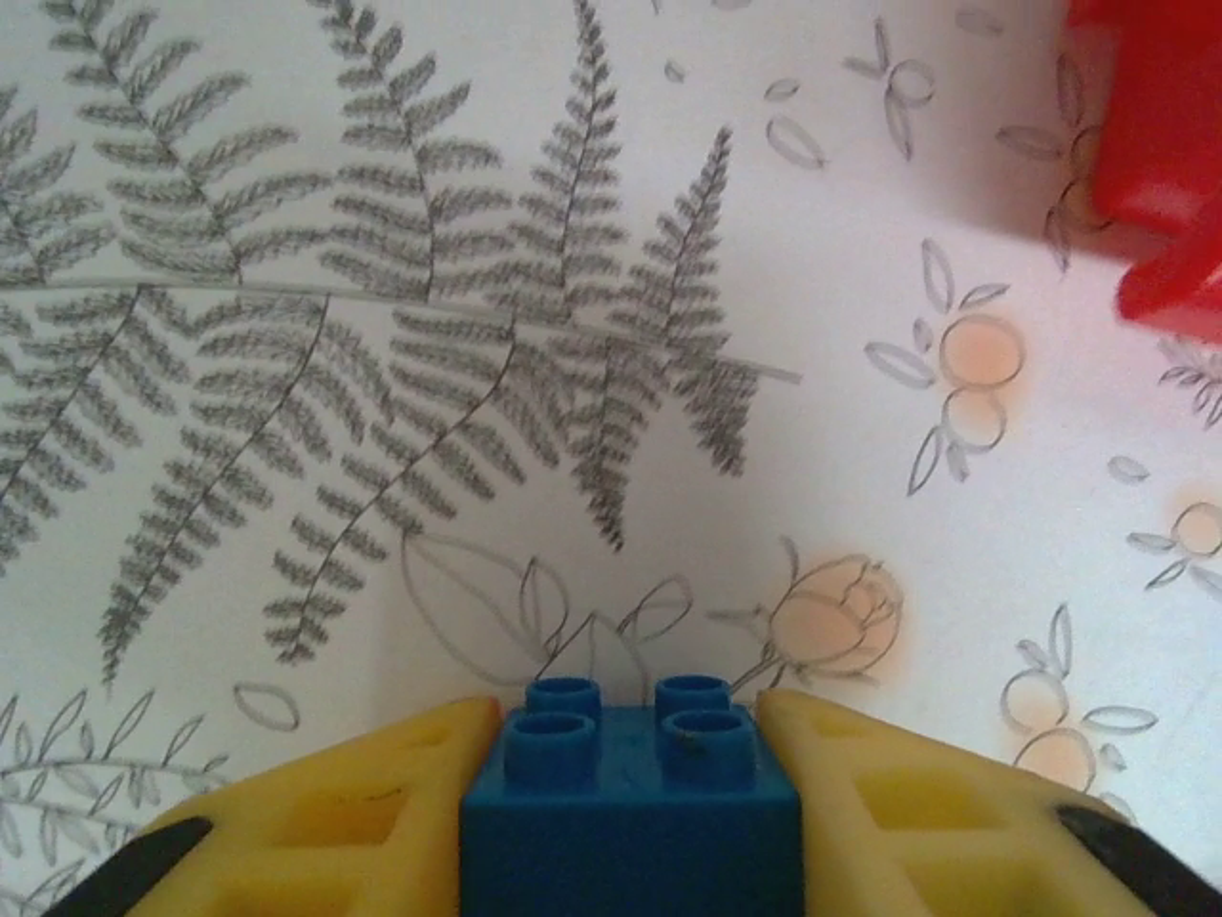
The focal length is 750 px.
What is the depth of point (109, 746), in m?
0.095
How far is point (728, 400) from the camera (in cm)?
10.5
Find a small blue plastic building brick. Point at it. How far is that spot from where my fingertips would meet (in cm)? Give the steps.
Where the fingertips would meet: pixel (631, 732), depth ≈ 9.4 cm
Small blue plastic building brick: pixel (600, 810), depth ≈ 7.1 cm
Forward = object depth - fingertip depth = 7.1 - 9.4 = -2.3 cm
Right of the fingertips ≈ -0.3 cm
Down from the fingertips ≈ -0.1 cm
Total distance = sqrt(forward^2 + right^2 + down^2) = sqrt((-2.3)^2 + (-0.3)^2 + (-0.1)^2) = 2.3 cm
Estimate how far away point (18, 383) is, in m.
0.096
